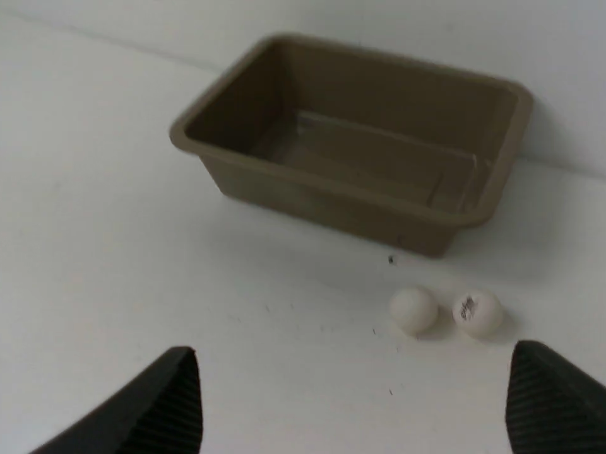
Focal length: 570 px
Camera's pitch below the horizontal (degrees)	47
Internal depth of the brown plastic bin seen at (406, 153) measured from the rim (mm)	92
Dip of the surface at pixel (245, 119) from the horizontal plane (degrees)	76
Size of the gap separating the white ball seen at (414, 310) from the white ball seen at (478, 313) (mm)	12
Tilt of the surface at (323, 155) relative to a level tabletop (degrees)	0
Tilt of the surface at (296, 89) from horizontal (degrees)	82
